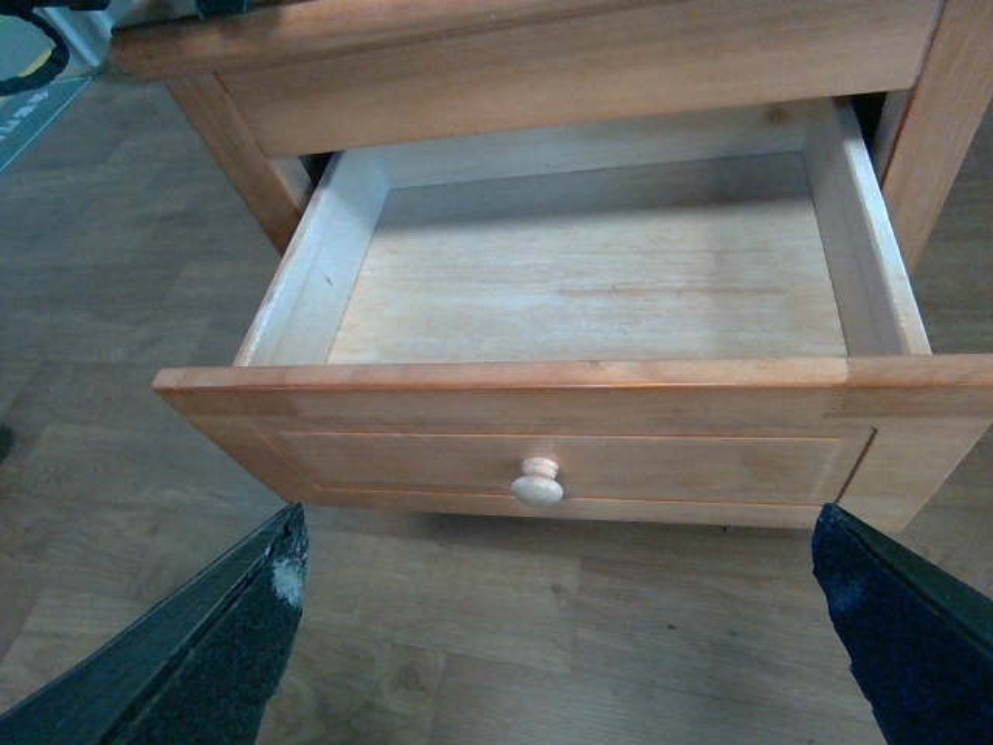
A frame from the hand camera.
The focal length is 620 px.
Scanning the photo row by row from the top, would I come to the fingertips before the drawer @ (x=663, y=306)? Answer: no
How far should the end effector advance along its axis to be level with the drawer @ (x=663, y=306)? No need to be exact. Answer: 30 centimeters
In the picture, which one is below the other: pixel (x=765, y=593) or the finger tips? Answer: pixel (x=765, y=593)
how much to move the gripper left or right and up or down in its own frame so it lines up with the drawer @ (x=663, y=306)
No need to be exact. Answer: 10 centimeters to the right and 9 centimeters down
